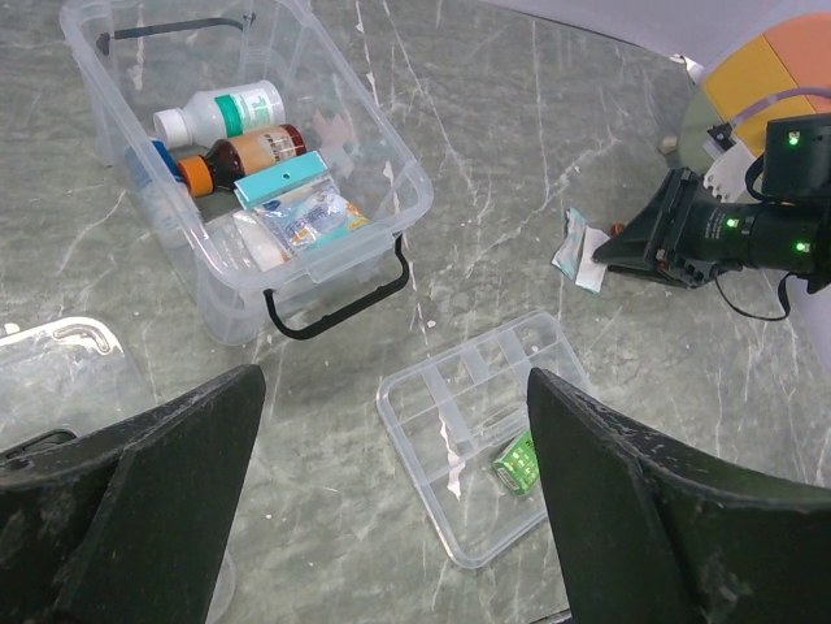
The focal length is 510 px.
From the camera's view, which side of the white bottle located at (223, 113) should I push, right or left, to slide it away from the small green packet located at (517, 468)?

Right

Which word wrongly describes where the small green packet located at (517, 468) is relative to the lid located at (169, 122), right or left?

Left

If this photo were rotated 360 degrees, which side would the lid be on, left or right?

Left

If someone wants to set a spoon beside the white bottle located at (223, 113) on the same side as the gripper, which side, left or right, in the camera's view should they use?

Right

